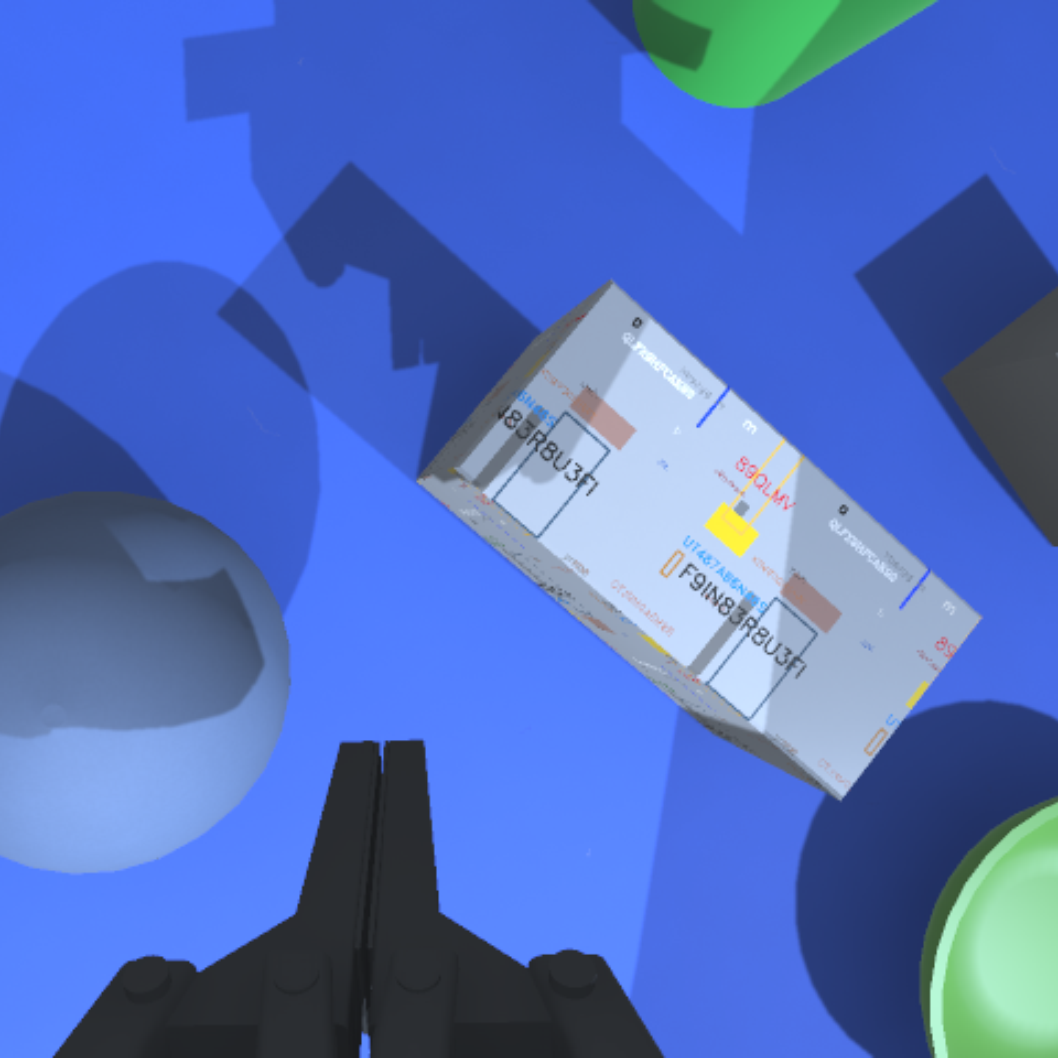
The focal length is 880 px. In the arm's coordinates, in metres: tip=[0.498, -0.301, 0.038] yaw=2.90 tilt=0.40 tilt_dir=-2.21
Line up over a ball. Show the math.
Ball: pixel (91, 682)
Going straight down, the gripper lands at: (353, 679)
Gap right in the image ~ -0.044 m
Gap up in the image ~ 0.015 m
Image right, in the arm's axes = (cos(yaw), sin(yaw)) = (cos(2.90), sin(2.90)) = (-0.971, 0.239)
Image up, in the arm's axes = (-sin(yaw), cos(yaw)) = (-0.239, -0.971)
Move = gap right * image right + gap up * image up = -0.044 * (-0.971, 0.239) + 0.015 * (-0.239, -0.971) = (0.039, -0.025) m
Target = tip + move = (0.498, -0.301) + (0.039, -0.025) = (0.537, -0.326) m
Distance to move = sqrt(0.039**2 + (-0.025)**2) = 0.046 m
Lined up to begin with (within 0.02 m)? 0.046 >= 0.02, so no
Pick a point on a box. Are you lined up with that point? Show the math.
Box: pixel (699, 543)
Going straight down, the gripper lands at: (353, 679)
Gap right in the image ~ 0.062 m
Gap up in the image ~ 0.032 m
Image right, in the arm's axes = (cos(yaw), sin(yaw)) = (cos(2.90), sin(2.90)) = (-0.971, 0.239)
Image up, in the arm's axes = (-sin(yaw), cos(yaw)) = (-0.239, -0.971)
Move = gap right * image right + gap up * image up = 0.062 * (-0.971, 0.239) + 0.032 * (-0.239, -0.971) = (-0.068, -0.016) m
Target = tip + move = (0.498, -0.301) + (-0.068, -0.016) = (0.430, -0.317) m
Distance to move = sqrt((-0.068)**2 + (-0.016)**2) = 0.070 m
Lined up (within 0.02 m)? 0.070 >= 0.02, so no
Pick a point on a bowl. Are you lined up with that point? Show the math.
Bowl: pixel (1026, 940)
Going straight down, the gripper lands at: (353, 679)
Gap right in the image ~ 0.170 m
Gap up in the image ~ -0.076 m
Image right, in the arm's axes = (cos(yaw), sin(yaw)) = (cos(2.90), sin(2.90)) = (-0.971, 0.239)
Image up, in the arm's axes = (-sin(yaw), cos(yaw)) = (-0.239, -0.971)
Move = gap right * image right + gap up * image up = 0.170 * (-0.971, 0.239) + (-0.076) * (-0.239, -0.971) = (-0.147, 0.114) m
Target = tip + move = (0.498, -0.301) + (-0.147, 0.114) = (0.351, -0.187) m
Distance to move = sqrt((-0.147)**2 + 0.114**2) = 0.186 m
Lined up (within 0.02 m)? 0.186 >= 0.02, so no
